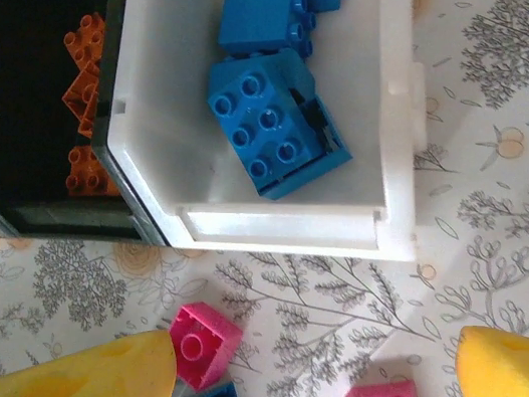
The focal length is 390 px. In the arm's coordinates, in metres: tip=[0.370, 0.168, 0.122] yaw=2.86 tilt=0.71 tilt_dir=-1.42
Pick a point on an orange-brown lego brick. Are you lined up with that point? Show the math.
Orange-brown lego brick: pixel (83, 43)
Going straight down, the gripper lands at: (386, 311)
Error right in the picture: about -0.184 m
Error up in the picture: about 0.168 m
Picture right, in the arm's axes = (cos(yaw), sin(yaw)) = (cos(2.86), sin(2.86)) = (-0.961, 0.278)
Picture up, in the arm's axes = (-sin(yaw), cos(yaw)) = (-0.278, -0.961)
Move = error right * picture right + error up * picture up = -0.184 * (-0.961, 0.278) + 0.168 * (-0.278, -0.961) = (0.130, -0.213) m
New position = tip + move = (0.370, 0.168) + (0.130, -0.213) = (0.500, -0.045) m
Distance to move = sqrt(0.130^2 + (-0.213)^2) = 0.250 m
Lined up (within 0.02 m)? 0.250 >= 0.02, so no
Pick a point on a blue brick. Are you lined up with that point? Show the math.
Blue brick: pixel (266, 16)
Going straight down, the gripper lands at: (386, 311)
Error right in the picture: about -0.046 m
Error up in the picture: about 0.146 m
Picture right, in the arm's axes = (cos(yaw), sin(yaw)) = (cos(2.86), sin(2.86)) = (-0.961, 0.278)
Picture up, in the arm's axes = (-sin(yaw), cos(yaw)) = (-0.278, -0.961)
Move = error right * picture right + error up * picture up = -0.046 * (-0.961, 0.278) + 0.146 * (-0.278, -0.961) = (0.004, -0.153) m
New position = tip + move = (0.370, 0.168) + (0.004, -0.153) = (0.374, 0.015) m
Distance to move = sqrt(0.004^2 + (-0.153)^2) = 0.153 m
Lined up (within 0.02 m)? 0.153 >= 0.02, so no
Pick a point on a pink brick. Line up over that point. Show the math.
Pink brick: pixel (206, 340)
Going straight down, the gripper lands at: (386, 311)
Error right in the picture: about -0.088 m
Error up in the picture: about -0.014 m
Picture right, in the arm's axes = (cos(yaw), sin(yaw)) = (cos(2.86), sin(2.86)) = (-0.961, 0.278)
Picture up, in the arm's axes = (-sin(yaw), cos(yaw)) = (-0.278, -0.961)
Move = error right * picture right + error up * picture up = -0.088 * (-0.961, 0.278) + (-0.014) * (-0.278, -0.961) = (0.088, -0.011) m
New position = tip + move = (0.370, 0.168) + (0.088, -0.011) = (0.458, 0.157) m
Distance to move = sqrt(0.088^2 + (-0.011)^2) = 0.089 m
Lined up to begin with (within 0.02 m)? 0.089 >= 0.02, so no
